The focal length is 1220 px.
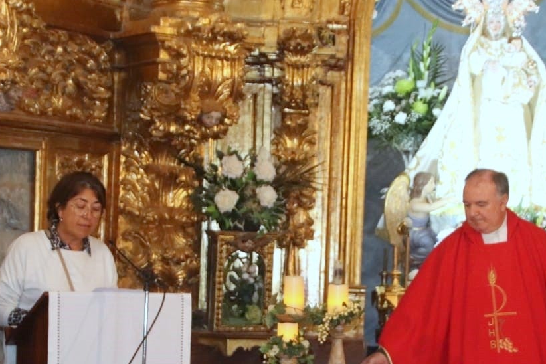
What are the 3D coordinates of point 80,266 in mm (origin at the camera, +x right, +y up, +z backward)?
(-942, -412, -6017)

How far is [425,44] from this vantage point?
10406mm

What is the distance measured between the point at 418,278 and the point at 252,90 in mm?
3070

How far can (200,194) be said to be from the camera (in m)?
8.67

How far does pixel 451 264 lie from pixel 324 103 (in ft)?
9.42

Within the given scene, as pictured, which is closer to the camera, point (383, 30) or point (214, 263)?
point (214, 263)

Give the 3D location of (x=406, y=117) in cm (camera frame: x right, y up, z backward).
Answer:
(111, 53, -1011)

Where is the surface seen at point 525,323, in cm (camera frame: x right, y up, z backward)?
(136, -77, -651)

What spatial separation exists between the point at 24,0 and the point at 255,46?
233 centimetres

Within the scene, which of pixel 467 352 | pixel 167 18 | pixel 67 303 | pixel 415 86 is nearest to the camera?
pixel 67 303

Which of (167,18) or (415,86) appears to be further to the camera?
(415,86)

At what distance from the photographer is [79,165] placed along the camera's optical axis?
27.8 ft

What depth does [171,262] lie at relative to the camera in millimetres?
8730

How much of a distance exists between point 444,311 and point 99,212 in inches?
77.3

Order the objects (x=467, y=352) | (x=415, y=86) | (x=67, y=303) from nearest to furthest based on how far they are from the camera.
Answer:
(x=67, y=303)
(x=467, y=352)
(x=415, y=86)

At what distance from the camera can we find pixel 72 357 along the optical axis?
5218mm

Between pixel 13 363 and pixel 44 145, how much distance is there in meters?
2.78

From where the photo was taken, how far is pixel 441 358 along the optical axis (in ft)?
21.6

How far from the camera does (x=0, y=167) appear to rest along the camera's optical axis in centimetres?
817

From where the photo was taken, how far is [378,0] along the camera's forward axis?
413 inches

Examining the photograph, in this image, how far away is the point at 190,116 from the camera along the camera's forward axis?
827cm

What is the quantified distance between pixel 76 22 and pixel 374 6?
2.50 meters
